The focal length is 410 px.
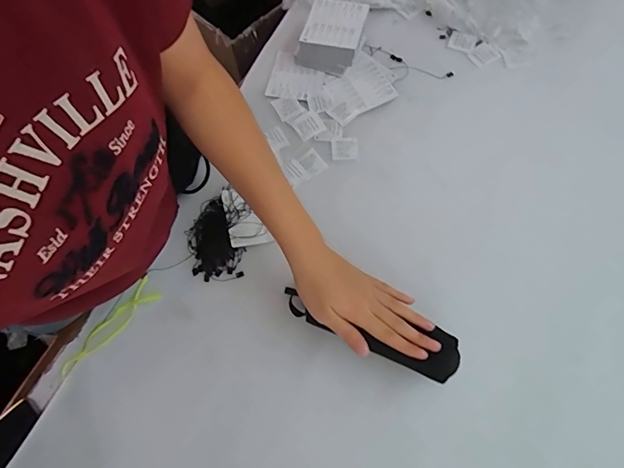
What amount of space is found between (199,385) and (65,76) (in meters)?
0.44

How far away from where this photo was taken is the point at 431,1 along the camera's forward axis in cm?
68.5

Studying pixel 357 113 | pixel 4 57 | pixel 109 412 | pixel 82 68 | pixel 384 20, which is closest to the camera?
pixel 4 57

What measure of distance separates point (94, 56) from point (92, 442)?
0.44 meters

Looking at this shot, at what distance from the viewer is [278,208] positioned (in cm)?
43.1

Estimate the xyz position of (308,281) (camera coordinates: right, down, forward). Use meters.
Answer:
(-0.003, 0.050, 0.433)

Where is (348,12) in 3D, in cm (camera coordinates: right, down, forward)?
(5.8, -35.4, 65.3)

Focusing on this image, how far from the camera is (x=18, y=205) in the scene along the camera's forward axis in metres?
0.24

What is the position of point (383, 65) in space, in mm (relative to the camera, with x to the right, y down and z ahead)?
(118, -276, 672)

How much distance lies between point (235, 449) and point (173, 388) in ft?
0.37

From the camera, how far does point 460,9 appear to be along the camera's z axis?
679mm

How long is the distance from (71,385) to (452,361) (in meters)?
0.46

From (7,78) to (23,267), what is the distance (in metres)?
0.11

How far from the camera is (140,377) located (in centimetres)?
54.6

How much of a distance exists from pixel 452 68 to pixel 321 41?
22.0cm

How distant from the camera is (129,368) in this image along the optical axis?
54.4cm

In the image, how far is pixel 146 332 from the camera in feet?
1.85

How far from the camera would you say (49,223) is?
0.855 ft

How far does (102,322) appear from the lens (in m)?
0.55

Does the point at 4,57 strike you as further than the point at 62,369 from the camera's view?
No

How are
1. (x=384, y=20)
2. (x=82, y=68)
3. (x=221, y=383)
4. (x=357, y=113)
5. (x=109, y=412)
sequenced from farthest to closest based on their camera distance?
(x=384, y=20) → (x=357, y=113) → (x=221, y=383) → (x=109, y=412) → (x=82, y=68)

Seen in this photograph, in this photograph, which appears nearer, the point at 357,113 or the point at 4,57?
the point at 4,57
